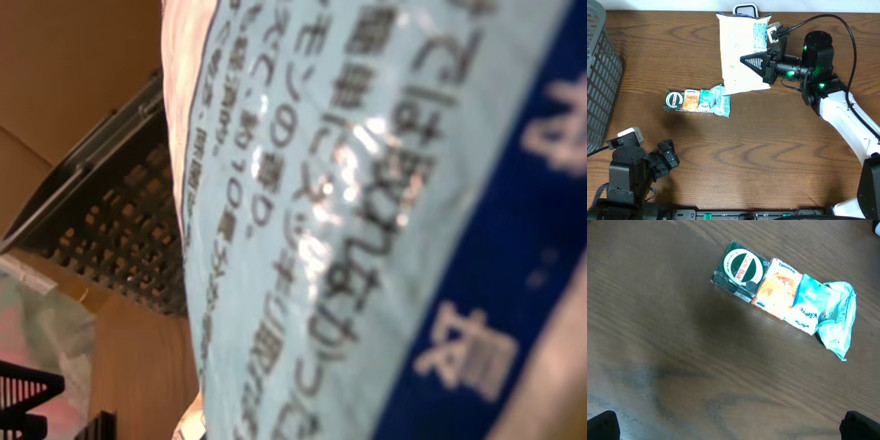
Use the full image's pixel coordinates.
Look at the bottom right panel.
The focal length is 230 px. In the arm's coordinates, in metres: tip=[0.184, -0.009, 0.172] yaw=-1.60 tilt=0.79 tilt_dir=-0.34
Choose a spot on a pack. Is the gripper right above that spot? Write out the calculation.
Pack: pixel (784, 295)
Spot straight below the gripper: (679, 415)
Gap right in the picture: about 0.125 m
Gap up in the picture: about 0.155 m
Picture right, in the arm's axes = (cos(yaw), sin(yaw)) = (cos(-1.60), sin(-1.60)) = (-0.029, -1.000)
Picture up, in the arm's axes = (-sin(yaw), cos(yaw)) = (1.000, -0.029)
Move = gap right * picture right + gap up * picture up = 0.125 * (-0.029, -1.000) + 0.155 * (1.000, -0.029) = (0.151, -0.129) m
New position = tip + move = (0.184, -0.009) + (0.151, -0.129) = (0.335, -0.138) m
Distance to move = sqrt(0.151^2 + (-0.129)^2) = 0.199 m
Lined up (within 0.02 m)? 0.199 >= 0.02, so no
